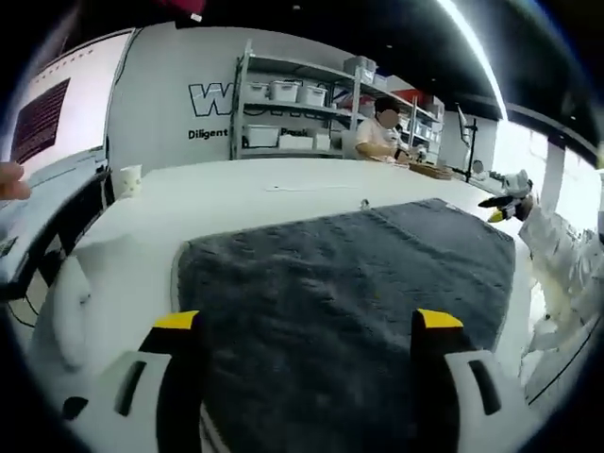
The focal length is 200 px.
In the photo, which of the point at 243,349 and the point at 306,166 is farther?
the point at 306,166

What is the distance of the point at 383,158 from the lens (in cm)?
147.6

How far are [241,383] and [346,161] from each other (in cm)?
119.3

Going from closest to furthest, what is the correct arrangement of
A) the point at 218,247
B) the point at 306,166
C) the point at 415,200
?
the point at 218,247 → the point at 415,200 → the point at 306,166

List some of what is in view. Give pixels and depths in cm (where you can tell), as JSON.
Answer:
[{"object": "white sleeve", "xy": [557, 250]}, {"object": "dark grey towel", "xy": [349, 283], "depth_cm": 20.0}, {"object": "seated person", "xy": [379, 132], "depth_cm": 147.5}, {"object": "white table", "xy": [255, 193], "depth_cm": 45.6}, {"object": "paper cup", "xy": [128, 180]}, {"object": "metal shelf rack", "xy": [292, 109]}]

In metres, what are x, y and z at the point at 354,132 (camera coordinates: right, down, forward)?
(0.437, -0.854, 1.635)

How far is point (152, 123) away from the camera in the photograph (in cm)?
166.4

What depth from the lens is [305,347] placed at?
5.14 inches

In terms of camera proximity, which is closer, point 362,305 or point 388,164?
point 362,305

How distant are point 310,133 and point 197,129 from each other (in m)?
1.638

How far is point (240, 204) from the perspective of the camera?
38.6 centimetres

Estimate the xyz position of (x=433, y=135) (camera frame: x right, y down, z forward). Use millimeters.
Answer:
(3023, -2172, 3679)

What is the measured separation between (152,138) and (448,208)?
9.318ft

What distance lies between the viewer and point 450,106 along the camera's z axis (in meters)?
3.619

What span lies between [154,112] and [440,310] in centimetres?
289.6

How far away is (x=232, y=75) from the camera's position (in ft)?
6.367

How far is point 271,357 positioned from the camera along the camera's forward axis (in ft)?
0.395

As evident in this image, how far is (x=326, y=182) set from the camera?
0.600 meters
